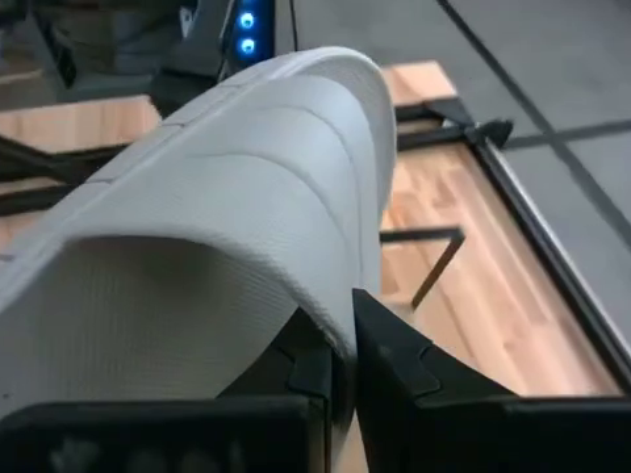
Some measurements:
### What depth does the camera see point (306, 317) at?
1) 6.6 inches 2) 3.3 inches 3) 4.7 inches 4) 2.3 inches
2

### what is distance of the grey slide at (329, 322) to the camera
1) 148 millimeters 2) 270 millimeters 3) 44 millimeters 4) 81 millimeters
4

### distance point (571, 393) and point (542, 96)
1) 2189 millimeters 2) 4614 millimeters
1

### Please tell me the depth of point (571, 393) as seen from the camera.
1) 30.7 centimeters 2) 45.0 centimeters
2

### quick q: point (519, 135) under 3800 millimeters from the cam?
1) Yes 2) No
1

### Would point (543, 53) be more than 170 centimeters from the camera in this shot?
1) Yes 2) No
1

